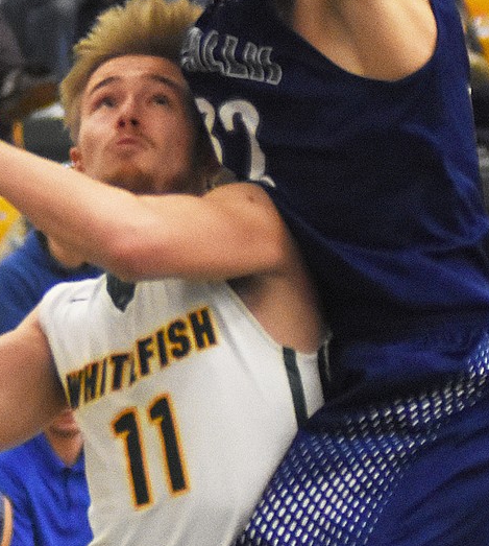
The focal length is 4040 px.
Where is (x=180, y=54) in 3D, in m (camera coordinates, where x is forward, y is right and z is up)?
(4.76, -0.07, 0.26)

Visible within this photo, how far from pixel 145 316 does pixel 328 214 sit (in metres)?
0.31

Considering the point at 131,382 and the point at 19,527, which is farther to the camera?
the point at 19,527

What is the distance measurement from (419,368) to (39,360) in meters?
0.60

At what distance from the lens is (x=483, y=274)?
4586mm

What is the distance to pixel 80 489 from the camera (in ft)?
34.2

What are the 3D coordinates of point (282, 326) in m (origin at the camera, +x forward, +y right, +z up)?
(4.54, 0.04, -0.06)

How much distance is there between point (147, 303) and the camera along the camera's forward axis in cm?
463

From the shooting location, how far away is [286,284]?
14.9ft

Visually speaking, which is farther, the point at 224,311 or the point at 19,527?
the point at 19,527

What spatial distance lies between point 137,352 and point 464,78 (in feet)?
1.59

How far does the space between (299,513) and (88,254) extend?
1.24 feet

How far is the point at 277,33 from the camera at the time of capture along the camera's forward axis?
4.41 m

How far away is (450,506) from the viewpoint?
4.44 metres

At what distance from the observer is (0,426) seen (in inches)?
188

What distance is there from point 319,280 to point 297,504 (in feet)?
0.91

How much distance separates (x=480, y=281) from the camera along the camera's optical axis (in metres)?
4.54

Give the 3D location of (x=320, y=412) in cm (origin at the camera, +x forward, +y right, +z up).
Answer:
(448, 8, -15)

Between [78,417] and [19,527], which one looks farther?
[19,527]

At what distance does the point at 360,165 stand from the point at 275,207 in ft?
0.42

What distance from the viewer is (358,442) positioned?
4.41 m
